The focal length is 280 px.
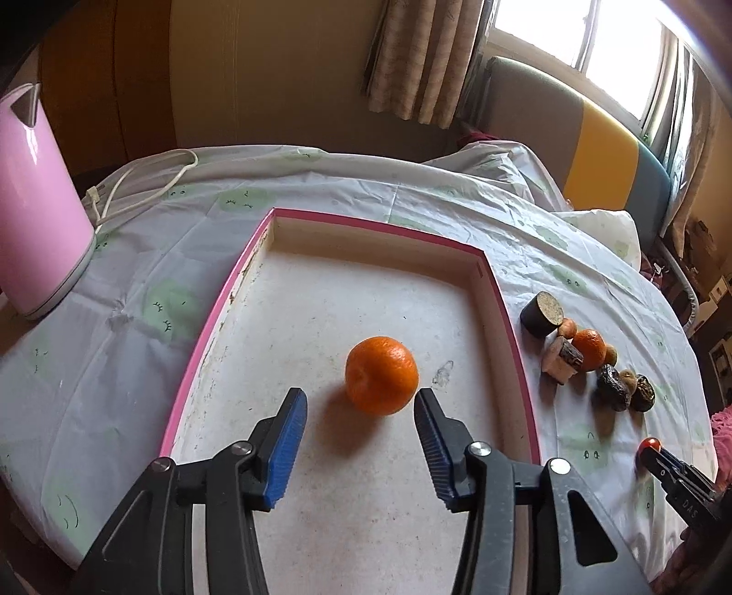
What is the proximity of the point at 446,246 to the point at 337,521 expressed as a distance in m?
0.21

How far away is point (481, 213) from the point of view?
31.4 centimetres

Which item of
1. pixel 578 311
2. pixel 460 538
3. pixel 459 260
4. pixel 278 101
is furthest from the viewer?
pixel 278 101

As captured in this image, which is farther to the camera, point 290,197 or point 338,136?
point 338,136

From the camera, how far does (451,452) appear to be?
0.07m

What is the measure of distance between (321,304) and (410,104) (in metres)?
0.91

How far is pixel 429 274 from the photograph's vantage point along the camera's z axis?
0.754 feet

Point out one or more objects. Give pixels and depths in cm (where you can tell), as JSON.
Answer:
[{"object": "pink kettle", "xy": [34, 206]}, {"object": "white cord", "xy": [146, 201]}, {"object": "pink-rimmed tray", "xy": [508, 316], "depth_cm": 17.7}, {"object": "orange", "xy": [381, 375], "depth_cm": 12.6}]

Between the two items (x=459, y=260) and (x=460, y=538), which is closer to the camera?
(x=460, y=538)

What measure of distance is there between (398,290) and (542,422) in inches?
5.91

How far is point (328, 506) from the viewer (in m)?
0.12

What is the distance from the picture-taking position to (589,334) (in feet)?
0.60

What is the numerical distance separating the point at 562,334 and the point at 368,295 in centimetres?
16.3

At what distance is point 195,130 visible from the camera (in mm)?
1044

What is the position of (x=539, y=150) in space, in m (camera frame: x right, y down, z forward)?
(0.639, -0.601, 0.715)

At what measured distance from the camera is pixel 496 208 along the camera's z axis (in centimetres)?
33.9

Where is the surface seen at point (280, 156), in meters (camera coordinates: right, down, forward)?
(-0.102, -0.210, 0.309)

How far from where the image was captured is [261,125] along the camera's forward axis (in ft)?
3.32
